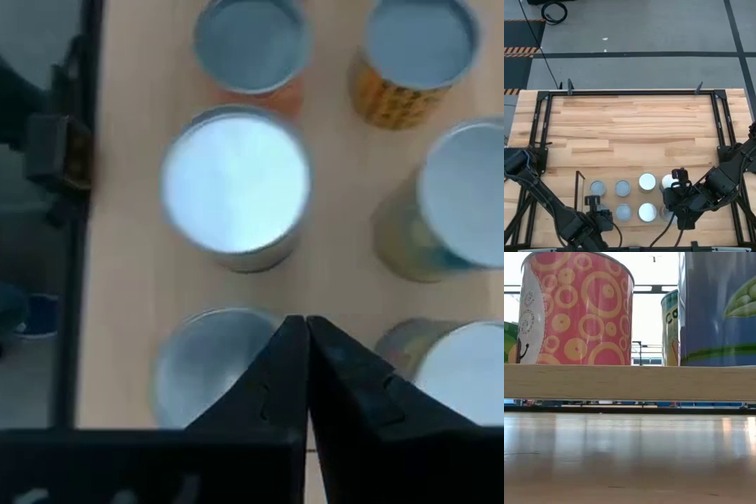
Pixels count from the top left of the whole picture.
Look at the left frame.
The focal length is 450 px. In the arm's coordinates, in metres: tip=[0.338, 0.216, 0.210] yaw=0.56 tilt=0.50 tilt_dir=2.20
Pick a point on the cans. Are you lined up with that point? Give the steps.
Cans: pixel (237, 178)
Going straight down, the gripper lands at: (294, 325)
Offset right in the image: about -0.028 m
Offset up in the image: about 0.066 m
Image right, in the arm's axes = (cos(yaw), sin(yaw)) = (cos(0.56), sin(0.56)) = (0.847, 0.531)
Image up, in the arm's axes = (-sin(yaw), cos(yaw)) = (-0.531, 0.847)
Move = offset right * image right + offset up * image up = -0.028 * (0.847, 0.531) + 0.066 * (-0.531, 0.847) = (-0.059, 0.041) m
New position = tip + move = (0.338, 0.216) + (-0.059, 0.041) = (0.279, 0.257) m
Distance to move = sqrt((-0.059)^2 + 0.041^2) = 0.072 m
Lined up (within 0.02 m)? 0.072 >= 0.02, so no
